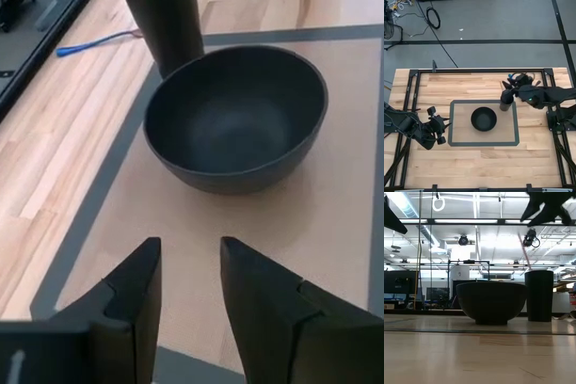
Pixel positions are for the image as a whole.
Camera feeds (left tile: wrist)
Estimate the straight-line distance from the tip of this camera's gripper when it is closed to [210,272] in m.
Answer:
0.190

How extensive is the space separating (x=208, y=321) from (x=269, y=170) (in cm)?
12.6

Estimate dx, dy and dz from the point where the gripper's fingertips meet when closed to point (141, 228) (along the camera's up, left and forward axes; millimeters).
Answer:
(-15, 50, 222)

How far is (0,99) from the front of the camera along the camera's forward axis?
0.493m

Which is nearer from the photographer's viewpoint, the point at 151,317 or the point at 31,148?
the point at 151,317

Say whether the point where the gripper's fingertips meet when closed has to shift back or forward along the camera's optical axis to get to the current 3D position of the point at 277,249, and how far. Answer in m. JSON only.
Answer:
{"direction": "forward", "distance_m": 0.183}

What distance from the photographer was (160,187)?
355mm

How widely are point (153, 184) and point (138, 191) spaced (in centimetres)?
1.8

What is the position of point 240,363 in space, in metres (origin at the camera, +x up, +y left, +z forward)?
(-0.124, -0.034, 0.250)

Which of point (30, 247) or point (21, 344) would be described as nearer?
point (21, 344)

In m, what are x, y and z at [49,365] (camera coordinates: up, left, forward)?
(-0.018, 0.015, 0.034)

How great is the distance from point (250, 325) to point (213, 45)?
1.482 feet

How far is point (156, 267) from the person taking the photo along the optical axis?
8.5 centimetres

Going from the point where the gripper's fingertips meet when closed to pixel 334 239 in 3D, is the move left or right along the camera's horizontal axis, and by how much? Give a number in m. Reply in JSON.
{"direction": "right", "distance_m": 0.113}

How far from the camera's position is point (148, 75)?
18.37 inches

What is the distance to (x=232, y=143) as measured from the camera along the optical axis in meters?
0.347

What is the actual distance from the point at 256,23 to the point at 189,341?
1.350 feet

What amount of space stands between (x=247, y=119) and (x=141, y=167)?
4.78 inches

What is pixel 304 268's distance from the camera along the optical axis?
11.00 inches

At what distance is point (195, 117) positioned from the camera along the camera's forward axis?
350 mm

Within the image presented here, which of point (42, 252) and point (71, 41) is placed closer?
point (42, 252)

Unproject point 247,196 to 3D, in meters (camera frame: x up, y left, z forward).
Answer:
(-0.005, -0.050, 0.327)

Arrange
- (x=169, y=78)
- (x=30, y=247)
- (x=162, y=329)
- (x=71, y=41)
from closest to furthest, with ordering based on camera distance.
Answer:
(x=162, y=329) → (x=169, y=78) → (x=30, y=247) → (x=71, y=41)

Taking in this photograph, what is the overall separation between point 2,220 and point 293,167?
1.041ft

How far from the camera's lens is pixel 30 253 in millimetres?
344

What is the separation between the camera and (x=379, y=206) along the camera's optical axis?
11.64 inches

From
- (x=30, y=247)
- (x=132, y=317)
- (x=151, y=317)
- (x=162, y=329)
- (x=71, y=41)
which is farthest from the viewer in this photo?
(x=71, y=41)
